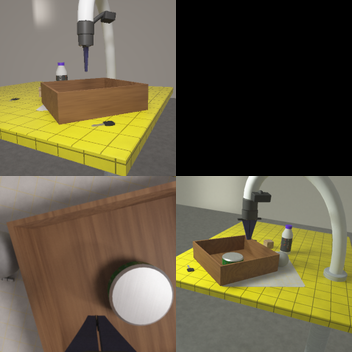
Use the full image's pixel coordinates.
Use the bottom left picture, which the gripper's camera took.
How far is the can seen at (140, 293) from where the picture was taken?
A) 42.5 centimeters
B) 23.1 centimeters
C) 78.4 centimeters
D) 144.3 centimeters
B) 23.1 centimeters

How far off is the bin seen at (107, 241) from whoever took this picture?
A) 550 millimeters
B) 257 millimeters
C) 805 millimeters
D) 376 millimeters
B) 257 millimeters

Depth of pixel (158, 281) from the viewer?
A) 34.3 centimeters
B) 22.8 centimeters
B) 22.8 centimeters

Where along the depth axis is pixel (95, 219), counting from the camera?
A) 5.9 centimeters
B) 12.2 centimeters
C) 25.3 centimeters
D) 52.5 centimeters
C) 25.3 centimeters

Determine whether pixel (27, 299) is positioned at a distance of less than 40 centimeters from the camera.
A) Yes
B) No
A) Yes

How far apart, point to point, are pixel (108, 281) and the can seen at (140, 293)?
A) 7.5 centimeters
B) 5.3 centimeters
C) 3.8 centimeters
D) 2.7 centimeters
B) 5.3 centimeters

